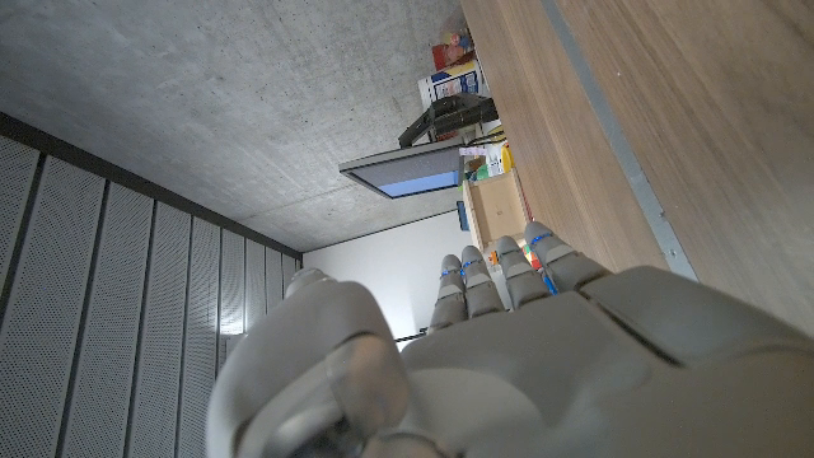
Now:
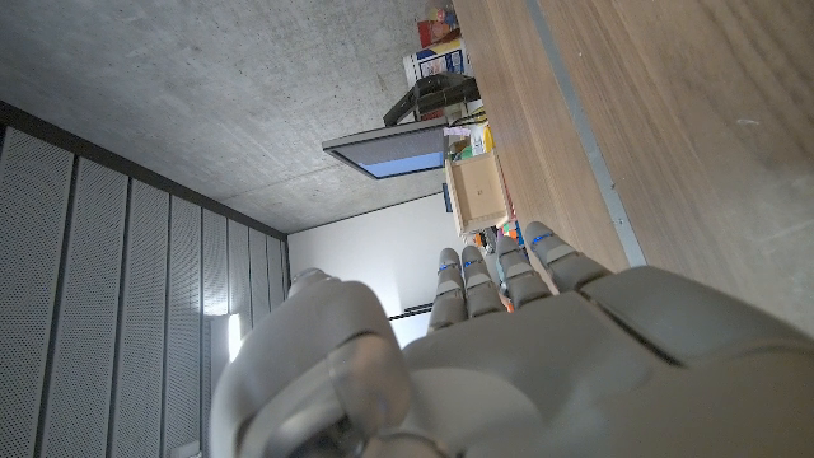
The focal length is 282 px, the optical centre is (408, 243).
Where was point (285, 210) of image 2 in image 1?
[301, 229]
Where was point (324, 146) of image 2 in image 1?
[341, 168]
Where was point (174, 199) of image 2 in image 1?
[196, 220]
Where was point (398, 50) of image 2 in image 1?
[413, 73]
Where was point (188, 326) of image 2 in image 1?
[205, 343]
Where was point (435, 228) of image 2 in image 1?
[449, 245]
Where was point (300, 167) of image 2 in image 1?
[316, 187]
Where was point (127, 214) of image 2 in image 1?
[152, 235]
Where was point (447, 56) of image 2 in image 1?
[462, 78]
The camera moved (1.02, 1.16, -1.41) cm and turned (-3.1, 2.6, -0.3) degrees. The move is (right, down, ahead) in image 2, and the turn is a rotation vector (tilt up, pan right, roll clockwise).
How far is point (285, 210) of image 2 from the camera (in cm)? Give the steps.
Match in image 1: (301, 229)
Lens distortion: small
Corrected for the turn = (301, 229) rotated by (3.1, -2.6, 0.3) degrees = (286, 213)
Shift in y = 213 − 210 = 3 px, too small to triangulate
Depth by eye ≈ 218.8 cm
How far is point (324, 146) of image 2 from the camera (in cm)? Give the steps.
Match in image 1: (341, 168)
Lens distortion: small, but non-square pixels can throw off triangulation
Depth by eye ≈ 81.1 cm
